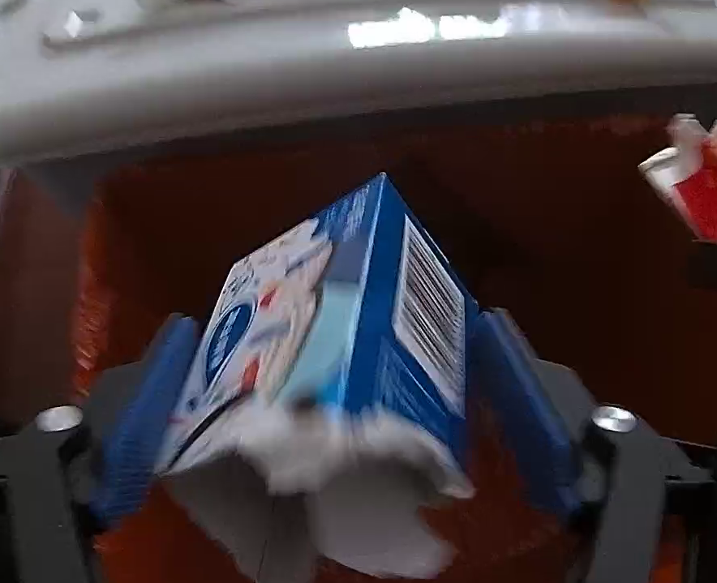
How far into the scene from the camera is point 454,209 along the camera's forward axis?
318 millimetres

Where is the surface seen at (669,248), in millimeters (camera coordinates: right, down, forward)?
(215, -20, 298)

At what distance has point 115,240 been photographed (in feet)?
0.78

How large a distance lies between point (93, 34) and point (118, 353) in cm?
17.7

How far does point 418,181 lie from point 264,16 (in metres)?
0.13

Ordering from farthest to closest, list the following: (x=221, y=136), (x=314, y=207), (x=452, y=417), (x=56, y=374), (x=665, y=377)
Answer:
(x=56, y=374) > (x=665, y=377) > (x=314, y=207) > (x=221, y=136) > (x=452, y=417)

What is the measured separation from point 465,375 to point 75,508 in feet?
0.26

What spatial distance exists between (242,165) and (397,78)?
0.310ft

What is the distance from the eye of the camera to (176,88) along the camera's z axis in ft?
0.68

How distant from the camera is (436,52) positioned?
0.721 feet

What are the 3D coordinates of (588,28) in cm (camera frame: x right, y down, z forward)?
(13.7, -14.6, 23.8)

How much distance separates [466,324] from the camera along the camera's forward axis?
113 millimetres

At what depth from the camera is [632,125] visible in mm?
276

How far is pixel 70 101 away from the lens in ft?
0.65

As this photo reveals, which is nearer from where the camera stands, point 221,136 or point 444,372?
point 444,372

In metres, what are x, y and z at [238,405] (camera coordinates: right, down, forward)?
(-0.020, 0.020, 0.084)

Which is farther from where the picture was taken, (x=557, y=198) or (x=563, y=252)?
(x=563, y=252)

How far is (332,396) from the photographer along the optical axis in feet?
0.24

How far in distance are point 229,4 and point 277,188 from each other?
11.0 centimetres

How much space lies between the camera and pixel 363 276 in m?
0.09

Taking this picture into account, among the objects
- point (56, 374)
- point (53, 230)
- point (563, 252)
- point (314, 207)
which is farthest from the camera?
point (53, 230)

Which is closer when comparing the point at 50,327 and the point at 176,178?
the point at 176,178

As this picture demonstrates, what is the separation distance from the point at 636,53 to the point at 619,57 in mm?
15
